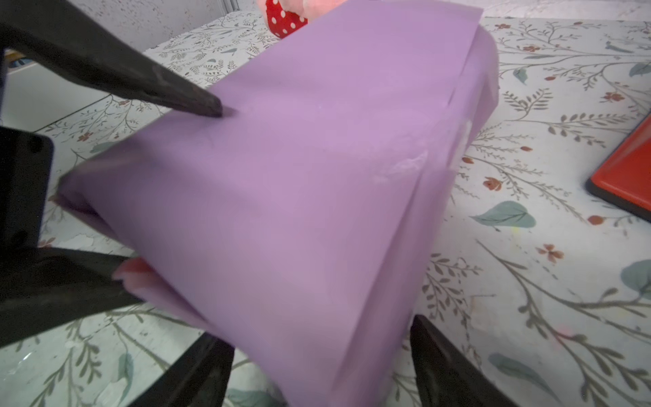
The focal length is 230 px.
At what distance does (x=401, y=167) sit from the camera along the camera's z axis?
7.1cm

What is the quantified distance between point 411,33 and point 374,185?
0.104 metres

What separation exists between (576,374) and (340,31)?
0.195 meters

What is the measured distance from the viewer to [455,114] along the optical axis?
0.084m

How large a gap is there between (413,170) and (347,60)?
7.9cm

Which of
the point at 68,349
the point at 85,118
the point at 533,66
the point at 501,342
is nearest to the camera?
the point at 501,342

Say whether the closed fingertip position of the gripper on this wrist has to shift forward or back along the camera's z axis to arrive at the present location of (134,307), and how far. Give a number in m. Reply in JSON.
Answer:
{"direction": "forward", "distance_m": 0.042}

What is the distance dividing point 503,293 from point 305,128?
12.4 centimetres

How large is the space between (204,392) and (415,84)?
0.440 ft

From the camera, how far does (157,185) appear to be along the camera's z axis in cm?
8.1

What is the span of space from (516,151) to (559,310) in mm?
109

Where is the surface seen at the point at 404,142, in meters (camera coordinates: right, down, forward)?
(0.027, -0.018, 0.077)

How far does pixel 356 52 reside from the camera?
0.122 metres

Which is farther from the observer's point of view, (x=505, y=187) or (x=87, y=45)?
(x=505, y=187)

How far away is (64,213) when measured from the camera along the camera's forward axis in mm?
197

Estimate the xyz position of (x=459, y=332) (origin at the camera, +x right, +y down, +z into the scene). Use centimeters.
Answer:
(6.4, 6.0, 10.7)

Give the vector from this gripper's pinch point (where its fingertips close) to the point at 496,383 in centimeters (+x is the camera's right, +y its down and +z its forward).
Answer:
(7.3, 2.2, 0.0)

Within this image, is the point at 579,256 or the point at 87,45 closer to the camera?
the point at 87,45

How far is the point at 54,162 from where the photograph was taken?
251mm

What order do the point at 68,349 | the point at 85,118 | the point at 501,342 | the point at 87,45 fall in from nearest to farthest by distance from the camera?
the point at 87,45
the point at 501,342
the point at 68,349
the point at 85,118

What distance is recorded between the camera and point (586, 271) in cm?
11.6

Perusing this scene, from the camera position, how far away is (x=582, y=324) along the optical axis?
0.103 metres

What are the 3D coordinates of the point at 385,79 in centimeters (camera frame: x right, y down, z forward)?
(2.8, -5.0, 10.3)

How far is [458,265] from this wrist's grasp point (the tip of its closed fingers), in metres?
0.084

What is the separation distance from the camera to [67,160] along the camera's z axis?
0.251m

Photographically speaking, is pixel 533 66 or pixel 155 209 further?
pixel 533 66

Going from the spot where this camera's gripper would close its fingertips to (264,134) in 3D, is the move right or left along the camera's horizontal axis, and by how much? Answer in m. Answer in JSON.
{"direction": "left", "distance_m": 0.023}
